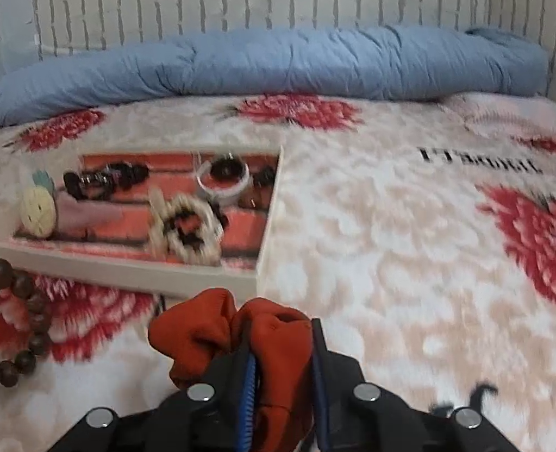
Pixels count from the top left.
Q: What is the distance between the camera and the rust-orange scrunchie at [275, 346]? [cm] Digits only.
A: 9.9
Q: From where this photo was taken, how far away is the tray at [117, 273]? [cm] Digits only.
A: 25.7
Q: Is the spot at [206, 63] or the spot at [243, 136] the nearer one?
A: spot at [243, 136]
Q: How do the spot at [80, 201] and the spot at [55, 20] compare, which is closer to the camera?
A: spot at [80, 201]
Q: Where along the depth axis is the spot at [541, 175], counting from the camera? [cm] Digits only.
A: 47.9
